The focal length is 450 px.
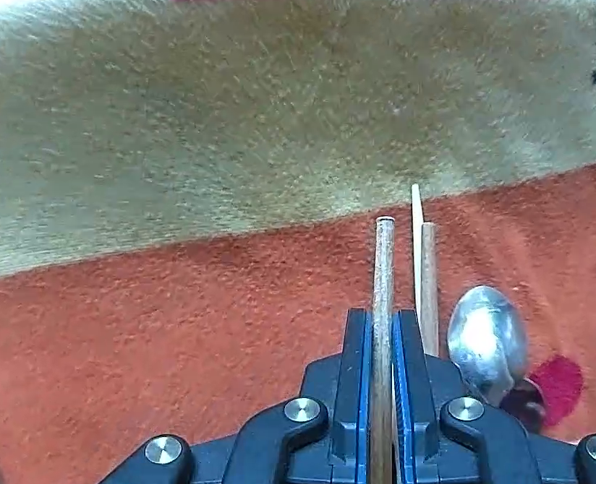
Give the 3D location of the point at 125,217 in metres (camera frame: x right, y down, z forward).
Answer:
(-0.062, -0.008, 0.151)

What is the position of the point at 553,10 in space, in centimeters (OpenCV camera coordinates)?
(11.1, -10.5, 15.6)

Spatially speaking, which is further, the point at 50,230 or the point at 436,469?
the point at 50,230

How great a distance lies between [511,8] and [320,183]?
0.111 metres

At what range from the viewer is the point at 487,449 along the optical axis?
0.066 meters

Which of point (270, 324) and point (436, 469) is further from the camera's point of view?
point (270, 324)

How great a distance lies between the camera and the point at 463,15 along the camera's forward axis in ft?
0.497

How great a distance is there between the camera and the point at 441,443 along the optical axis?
2.92 inches

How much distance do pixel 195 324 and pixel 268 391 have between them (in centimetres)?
3.3

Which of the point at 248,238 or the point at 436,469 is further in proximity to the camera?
the point at 248,238

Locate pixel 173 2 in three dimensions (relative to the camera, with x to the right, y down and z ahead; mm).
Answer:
(-46, -80, 134)

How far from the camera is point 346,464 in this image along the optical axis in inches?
2.82

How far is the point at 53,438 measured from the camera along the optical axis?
0.132 metres

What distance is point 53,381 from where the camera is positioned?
0.453 feet

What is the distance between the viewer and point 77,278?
0.148 metres

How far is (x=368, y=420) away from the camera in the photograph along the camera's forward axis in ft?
0.265

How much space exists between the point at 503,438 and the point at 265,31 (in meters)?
0.140

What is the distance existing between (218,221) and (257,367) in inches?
2.04

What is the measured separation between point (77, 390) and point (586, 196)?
22.7 centimetres

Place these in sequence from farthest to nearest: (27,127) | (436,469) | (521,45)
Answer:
(521,45), (27,127), (436,469)

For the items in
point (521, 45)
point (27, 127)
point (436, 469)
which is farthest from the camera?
point (521, 45)

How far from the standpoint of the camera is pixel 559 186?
0.173m

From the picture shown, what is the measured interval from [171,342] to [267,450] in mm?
84
